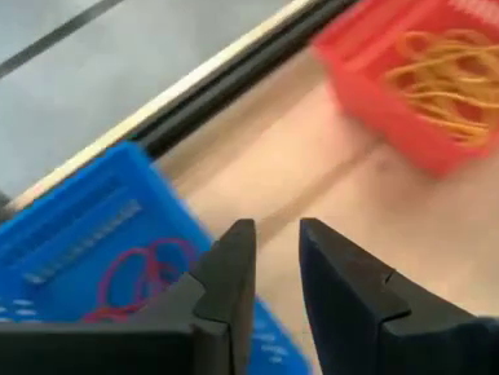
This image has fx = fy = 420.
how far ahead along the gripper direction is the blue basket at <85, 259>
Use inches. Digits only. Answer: 4.9
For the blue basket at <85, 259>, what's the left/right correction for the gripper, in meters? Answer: left: 0.107
